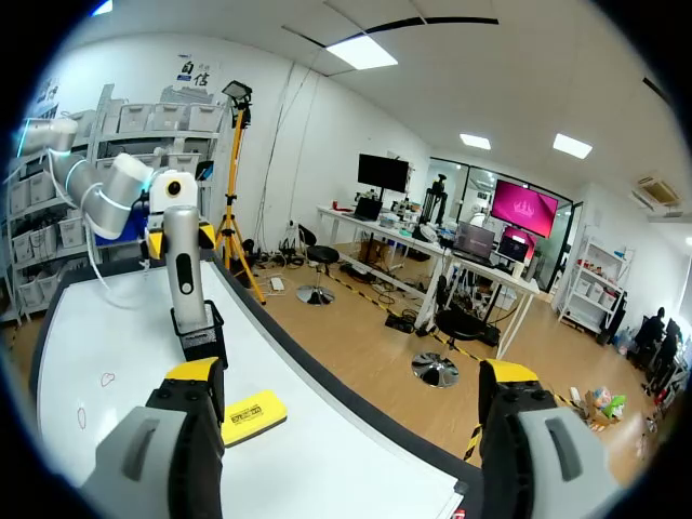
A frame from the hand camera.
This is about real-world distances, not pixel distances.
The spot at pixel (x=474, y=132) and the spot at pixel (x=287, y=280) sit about 4.09 meters from each other.
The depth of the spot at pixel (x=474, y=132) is 3.29 meters.
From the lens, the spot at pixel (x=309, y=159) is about 2.85 meters away.
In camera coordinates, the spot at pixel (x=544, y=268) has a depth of 3.79 meters.
